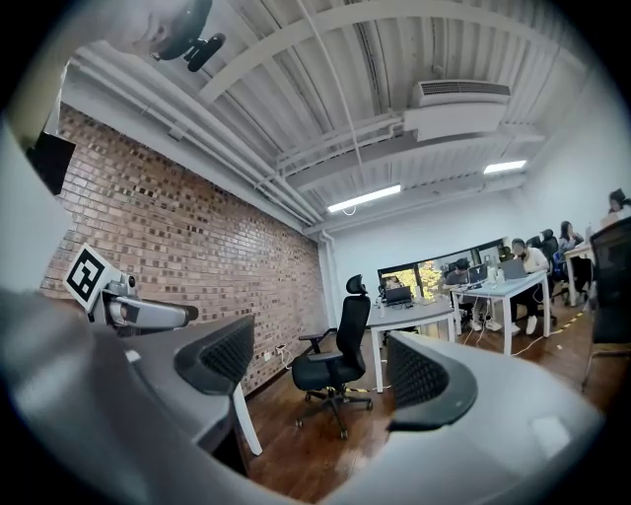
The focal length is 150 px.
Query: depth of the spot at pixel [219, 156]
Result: I'd say 122.8 centimetres.
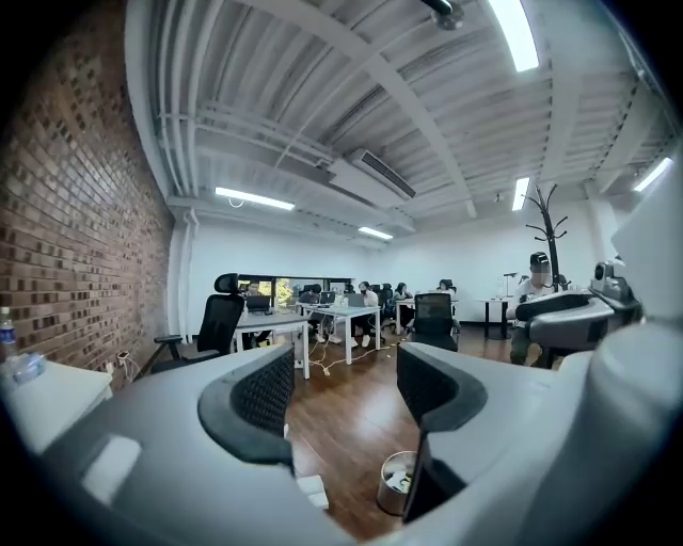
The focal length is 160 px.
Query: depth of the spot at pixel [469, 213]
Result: I'd say 329.4 centimetres.
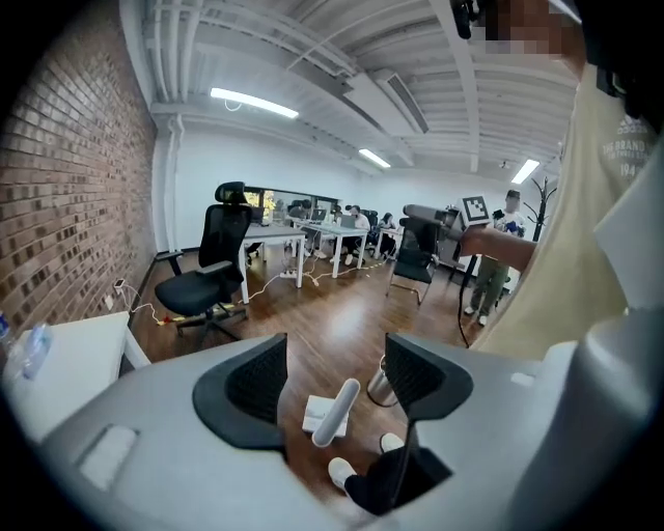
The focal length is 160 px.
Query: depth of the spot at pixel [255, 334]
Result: I'd say 117.2 centimetres.
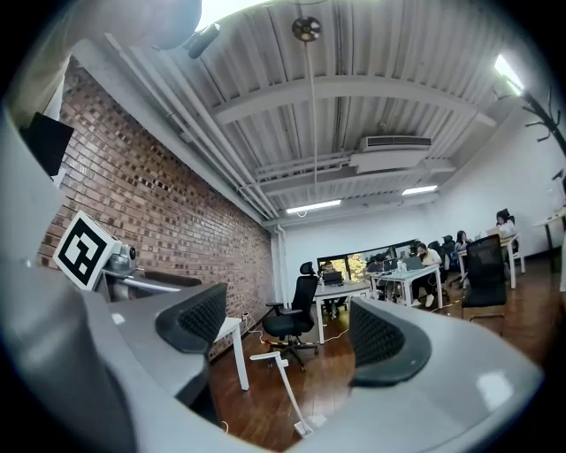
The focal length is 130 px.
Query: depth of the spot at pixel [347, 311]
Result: I'd say 245.5 centimetres.
